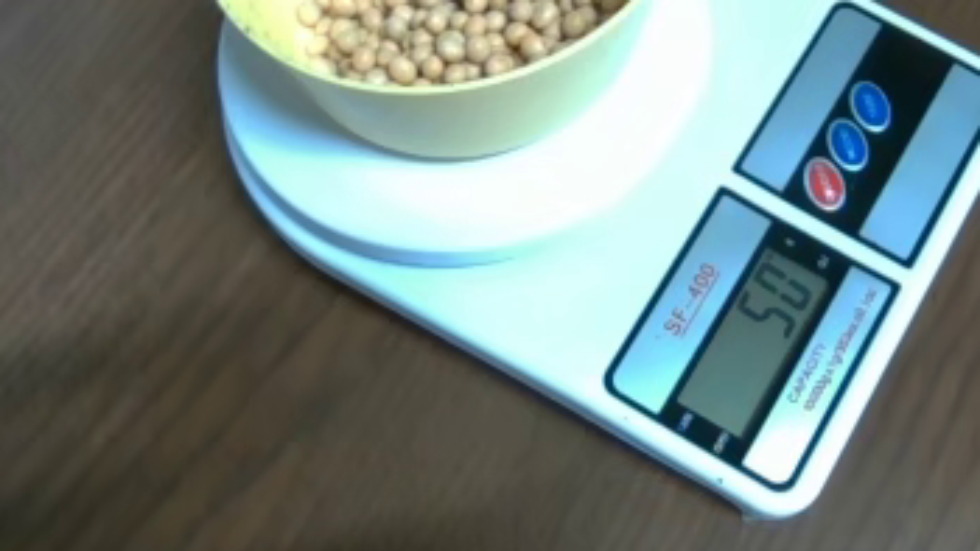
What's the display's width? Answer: It's about 0.020 m across.
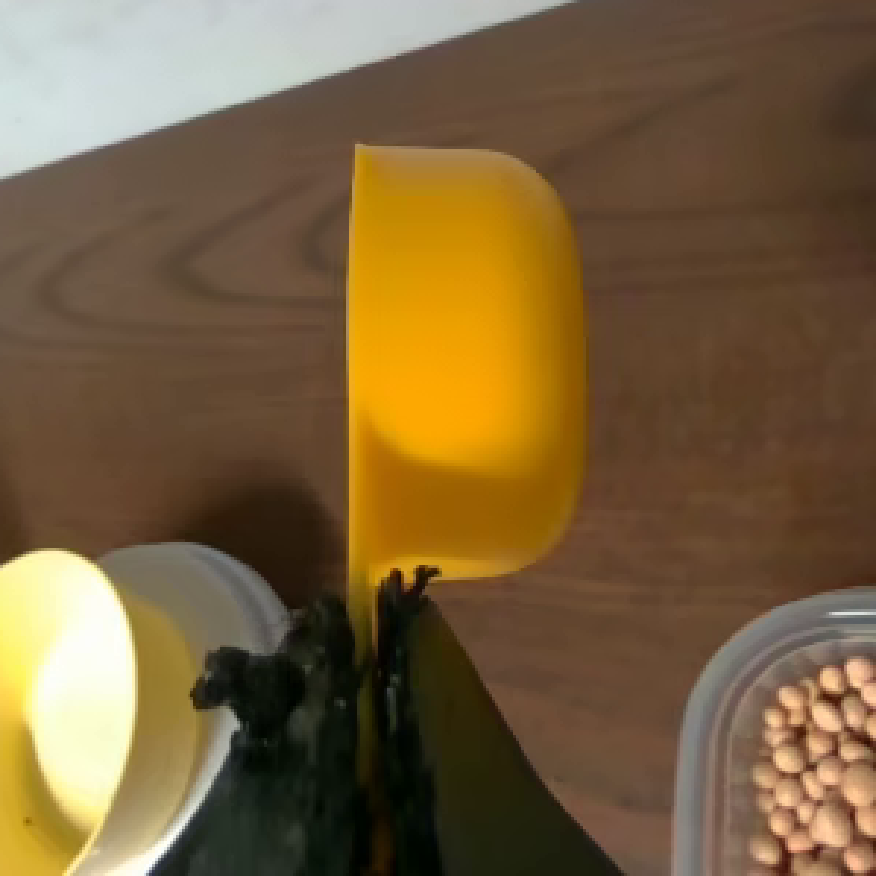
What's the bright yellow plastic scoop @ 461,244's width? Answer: It's about 0.026 m across.
